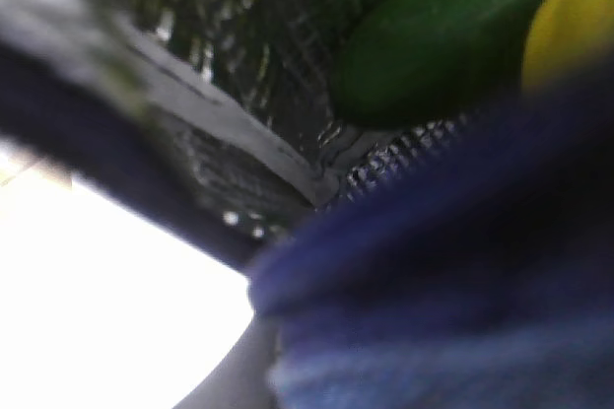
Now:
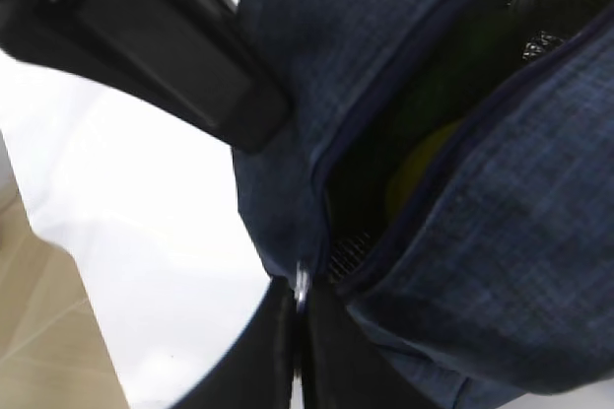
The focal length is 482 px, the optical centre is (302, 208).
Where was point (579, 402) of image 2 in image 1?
out of view
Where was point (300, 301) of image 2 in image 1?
on the gripper
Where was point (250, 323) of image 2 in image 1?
on the gripper
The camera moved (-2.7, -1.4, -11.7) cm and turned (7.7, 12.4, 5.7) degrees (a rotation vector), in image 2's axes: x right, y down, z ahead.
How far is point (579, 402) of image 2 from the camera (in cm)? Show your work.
Same point in image 1: out of view, so can't triangulate
Depth ≈ 22.9 cm
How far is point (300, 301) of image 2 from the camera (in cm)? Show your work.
Same point in image 1: it moves with the camera, so can't triangulate
Depth ≈ 10.5 cm
